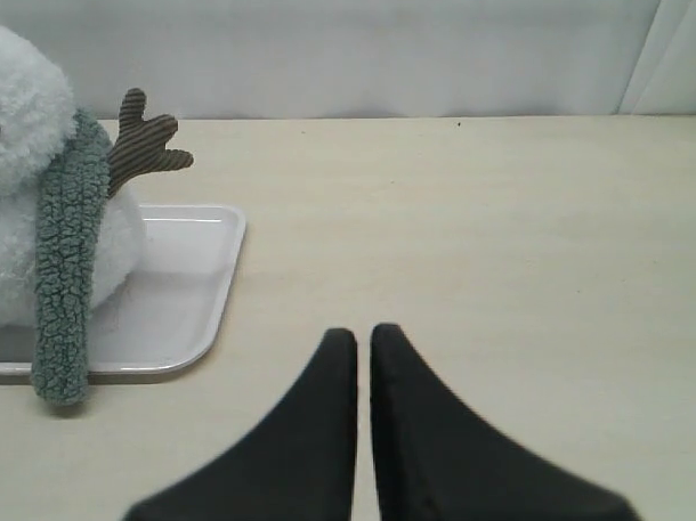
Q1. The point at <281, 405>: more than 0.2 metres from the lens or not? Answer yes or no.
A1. no

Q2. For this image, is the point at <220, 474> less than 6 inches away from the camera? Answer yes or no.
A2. yes

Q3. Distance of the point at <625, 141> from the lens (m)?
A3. 0.646 metres

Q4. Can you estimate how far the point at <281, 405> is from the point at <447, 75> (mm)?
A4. 654 millimetres

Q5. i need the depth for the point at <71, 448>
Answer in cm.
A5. 31.7 centimetres

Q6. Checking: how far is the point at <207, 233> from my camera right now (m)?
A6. 0.486 metres

